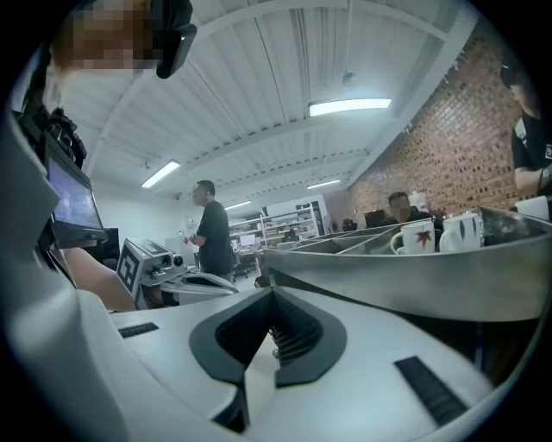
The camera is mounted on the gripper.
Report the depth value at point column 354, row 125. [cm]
174.0 centimeters
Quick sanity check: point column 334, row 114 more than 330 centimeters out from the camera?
No
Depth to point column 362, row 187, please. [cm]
316.4 centimeters
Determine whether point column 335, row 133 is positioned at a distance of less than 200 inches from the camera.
Yes
